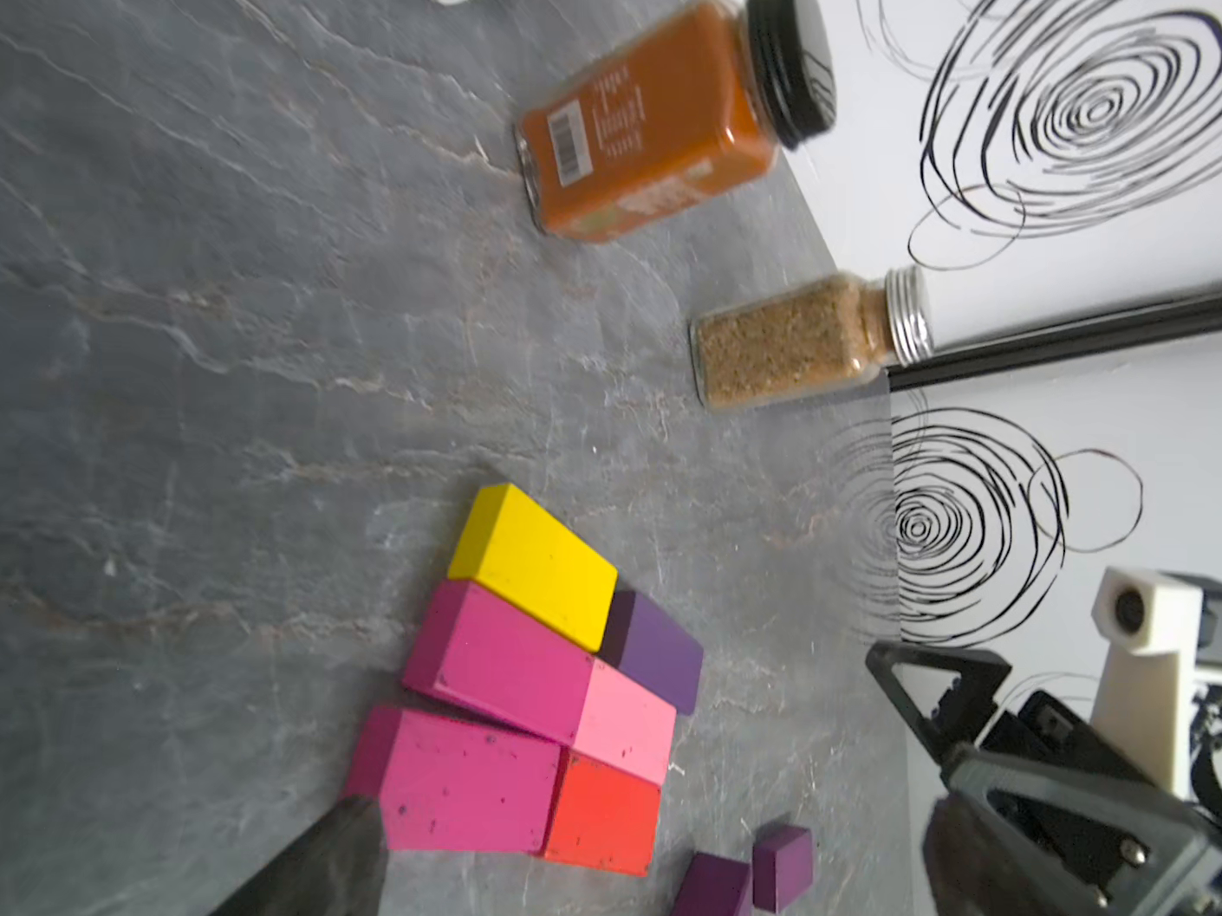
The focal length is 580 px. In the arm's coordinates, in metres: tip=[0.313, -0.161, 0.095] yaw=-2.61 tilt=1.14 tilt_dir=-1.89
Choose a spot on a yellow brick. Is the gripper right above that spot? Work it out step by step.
Yellow brick: pixel (521, 555)
Where the gripper would land: (346, 749)
Error right in the image: about 0.044 m
Error up in the image: about 0.046 m
Image right, in the arm's axes = (cos(yaw), sin(yaw)) = (cos(-2.61), sin(-2.61)) = (-0.862, -0.507)
Image up, in the arm's axes = (-sin(yaw), cos(yaw)) = (0.507, -0.862)
Move = error right * image right + error up * image up = 0.044 * (-0.862, -0.507) + 0.046 * (0.507, -0.862) = (-0.015, -0.062) m
New position = tip + move = (0.313, -0.161) + (-0.015, -0.062) = (0.298, -0.223) m
Length of the move = sqrt((-0.015)^2 + (-0.062)^2) = 0.064 m
Lined up (within 0.02 m)? 0.064 >= 0.02, so no
